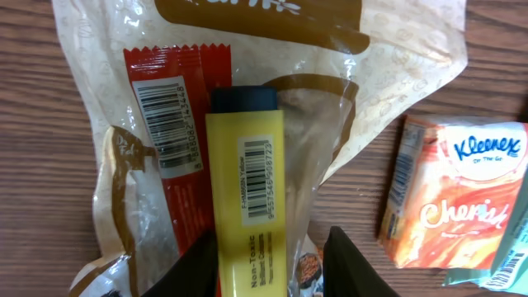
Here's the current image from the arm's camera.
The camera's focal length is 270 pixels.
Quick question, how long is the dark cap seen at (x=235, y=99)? 2.1 centimetres
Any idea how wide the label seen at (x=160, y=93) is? 1.5 centimetres
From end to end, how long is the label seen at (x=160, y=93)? 3.3 centimetres
